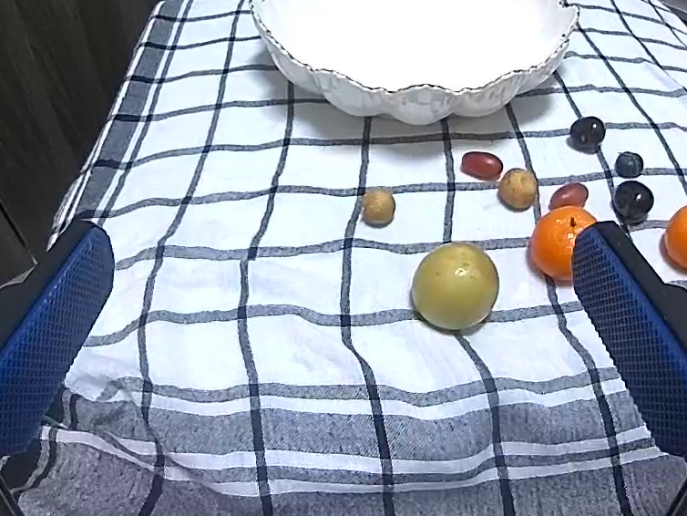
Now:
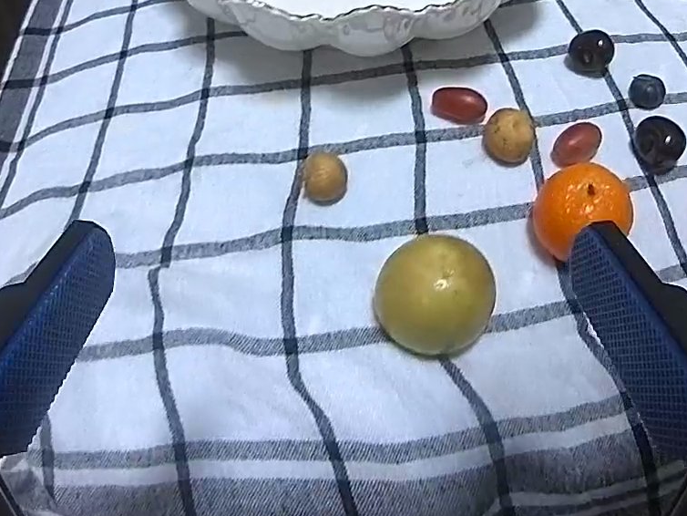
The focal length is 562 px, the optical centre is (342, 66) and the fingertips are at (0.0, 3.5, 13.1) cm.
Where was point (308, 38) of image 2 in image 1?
[374, 106]
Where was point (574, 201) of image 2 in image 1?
[560, 231]
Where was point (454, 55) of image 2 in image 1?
[480, 130]
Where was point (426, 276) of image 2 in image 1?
[451, 264]
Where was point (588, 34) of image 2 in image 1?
[585, 119]
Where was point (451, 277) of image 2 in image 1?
[469, 267]
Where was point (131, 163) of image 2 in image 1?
[226, 186]
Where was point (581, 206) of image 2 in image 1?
[565, 234]
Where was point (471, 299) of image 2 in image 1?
[482, 286]
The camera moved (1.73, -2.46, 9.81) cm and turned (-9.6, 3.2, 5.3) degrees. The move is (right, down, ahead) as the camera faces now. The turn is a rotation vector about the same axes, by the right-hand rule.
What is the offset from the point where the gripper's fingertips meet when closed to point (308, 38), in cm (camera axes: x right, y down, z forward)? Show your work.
In image 1: (374, 106)
Lens distortion: small
With the camera's turn undone = (374, 106) rotated by (9.6, -3.2, -5.3) degrees = (342, 10)
Disparity in x = 342 − 308 = 34 px
Pixels from centre = 342 − 342 = 0 px
Depth = (focal length × move right − pixels from centre × move ahead) / disparity = (562 × 1.73 − 0 × 9.81) / 34 = (972.26 − 0) / 34 = 972.26 / 34 = 28.6 cm
Right of the camera = (x − centre x) × depth / focal length = (308 − 342) × 28.6 / 562 = -1.7 cm
Down from the camera = (y − centre y) × depth / focal length = (38 − 66) × 28.6 / 562 = -1.4 cm
Offset = (right, down, depth) − fingertips = (-1.7, -1.4, 28.6) − (0.0, 3.5, 13.1) = (-1.7, -4.9, 15.5) cm
Between the fingers? no
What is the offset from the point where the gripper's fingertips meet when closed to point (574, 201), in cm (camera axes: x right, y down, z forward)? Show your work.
In image 1: (560, 231)
Lens distortion: noticeable, but triangulation still works here
With the camera's turn undone = (560, 231) rotated by (9.6, -3.2, -5.3) degrees = (528, 112)
Disparity in y = 112 − 201 = -89 px
Pixels from centre = 112 − 66 = 46 px
Depth = (focal length × move down − pixels from centre × move ahead) / disparity = (562 × (-2.46) − 46 × 9.81) / (-89) = (-1382.52 − 451.26) / (-89) = -1833.78 / (-89) = 20.6 cm
Right of the camera ≈ 9.3 cm
Down from the camera ≈ 5.4 cm
Offset = (right, down, depth) − fingertips = (9.3, 5.4, 20.6) − (0.0, 3.5, 13.1) = (9.3, 1.9, 7.5) cm
Between the fingers? no
